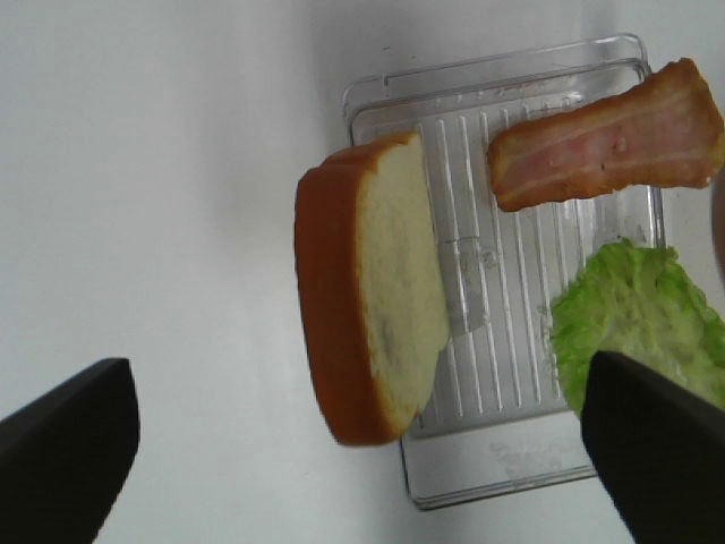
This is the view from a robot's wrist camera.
The gripper is lined up with the tray @ x=496, y=431 once it moves 7.9 cm right and 13.6 cm down.
Measured sideways from the fingers, the position of the bacon strip @ x=653, y=135 is 12.7 cm right.
The Euclidean distance from the gripper fingertips to the lettuce @ x=632, y=303 is 20.2 cm.
To bring the jaws onto the bacon strip @ x=653, y=135 vertically in the wrist view, the gripper should travel 3.2 cm up.
